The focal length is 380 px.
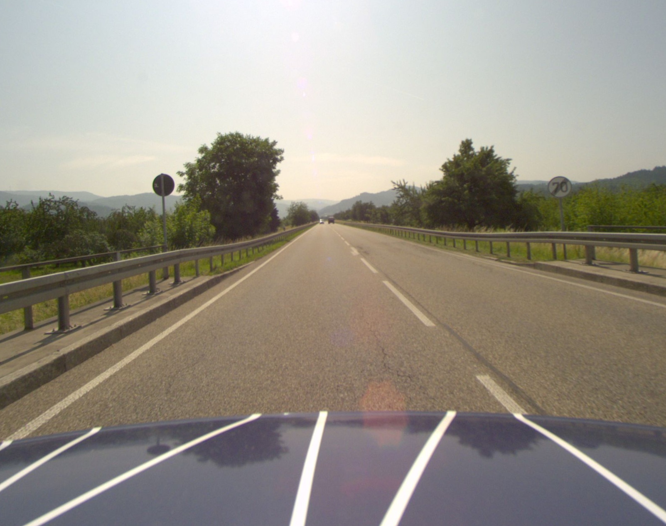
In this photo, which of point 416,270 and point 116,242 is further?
point 116,242

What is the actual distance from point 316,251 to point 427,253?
568 centimetres

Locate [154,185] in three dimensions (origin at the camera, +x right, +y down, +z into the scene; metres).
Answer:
(-4.70, -2.05, 9.70)

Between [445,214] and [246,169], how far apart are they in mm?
15959

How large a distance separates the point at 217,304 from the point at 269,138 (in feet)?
94.5

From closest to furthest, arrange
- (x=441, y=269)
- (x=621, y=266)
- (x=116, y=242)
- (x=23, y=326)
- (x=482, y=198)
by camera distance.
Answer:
1. (x=23, y=326)
2. (x=621, y=266)
3. (x=441, y=269)
4. (x=482, y=198)
5. (x=116, y=242)

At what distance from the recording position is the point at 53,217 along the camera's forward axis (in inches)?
1901

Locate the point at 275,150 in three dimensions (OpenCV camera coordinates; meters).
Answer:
(-5.15, -10.05, 32.78)

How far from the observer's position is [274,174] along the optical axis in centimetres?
3324

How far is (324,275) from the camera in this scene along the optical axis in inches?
499

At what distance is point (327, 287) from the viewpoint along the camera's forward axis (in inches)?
383

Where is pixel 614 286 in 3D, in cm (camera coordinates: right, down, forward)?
(566, 44, 785)

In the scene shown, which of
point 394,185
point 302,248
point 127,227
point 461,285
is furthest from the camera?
point 127,227

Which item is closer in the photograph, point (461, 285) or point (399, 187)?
point (461, 285)

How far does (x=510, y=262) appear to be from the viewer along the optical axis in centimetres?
1373

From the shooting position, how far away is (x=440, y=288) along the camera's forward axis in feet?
31.1

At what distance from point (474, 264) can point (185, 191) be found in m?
25.5

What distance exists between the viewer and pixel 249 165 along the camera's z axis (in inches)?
1165

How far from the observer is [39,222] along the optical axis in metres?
47.5

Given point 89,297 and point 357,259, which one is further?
point 357,259

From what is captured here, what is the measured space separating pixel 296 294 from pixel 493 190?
902 inches

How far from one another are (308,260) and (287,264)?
4.09 ft

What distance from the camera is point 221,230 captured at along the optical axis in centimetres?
2979
